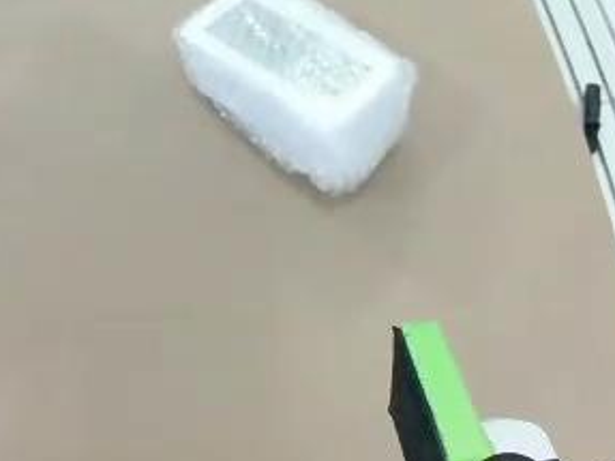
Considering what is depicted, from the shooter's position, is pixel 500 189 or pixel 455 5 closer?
pixel 500 189

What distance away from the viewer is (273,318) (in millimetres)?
473

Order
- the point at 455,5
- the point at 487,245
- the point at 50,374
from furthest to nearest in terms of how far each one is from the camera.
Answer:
the point at 455,5 → the point at 487,245 → the point at 50,374

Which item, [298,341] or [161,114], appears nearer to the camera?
[298,341]

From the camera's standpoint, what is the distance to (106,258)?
48.3 cm

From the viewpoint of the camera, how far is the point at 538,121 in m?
0.527

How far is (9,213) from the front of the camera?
49.3 cm

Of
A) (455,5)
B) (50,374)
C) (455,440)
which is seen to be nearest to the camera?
(455,440)

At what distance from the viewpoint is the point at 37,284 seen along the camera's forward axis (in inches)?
18.73

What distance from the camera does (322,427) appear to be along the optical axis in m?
0.450

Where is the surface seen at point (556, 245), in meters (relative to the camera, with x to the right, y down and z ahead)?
(0.163, 0.012, 0.494)

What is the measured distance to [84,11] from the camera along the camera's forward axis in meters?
0.555

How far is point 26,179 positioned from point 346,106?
0.733ft

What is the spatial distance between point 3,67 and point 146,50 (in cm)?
11.0

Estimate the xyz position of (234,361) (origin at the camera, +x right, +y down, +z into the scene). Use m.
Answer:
(-0.042, 0.079, 0.463)

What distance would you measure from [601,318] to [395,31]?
0.247 metres

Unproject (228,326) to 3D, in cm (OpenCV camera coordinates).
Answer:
(-4.7, 5.9, 47.1)

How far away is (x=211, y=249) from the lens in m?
0.488

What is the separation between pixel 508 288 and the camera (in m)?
0.483

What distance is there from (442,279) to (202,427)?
171 mm

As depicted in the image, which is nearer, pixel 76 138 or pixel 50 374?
pixel 50 374

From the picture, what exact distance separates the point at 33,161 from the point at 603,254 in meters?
0.388

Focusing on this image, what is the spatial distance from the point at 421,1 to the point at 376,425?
30.7 cm
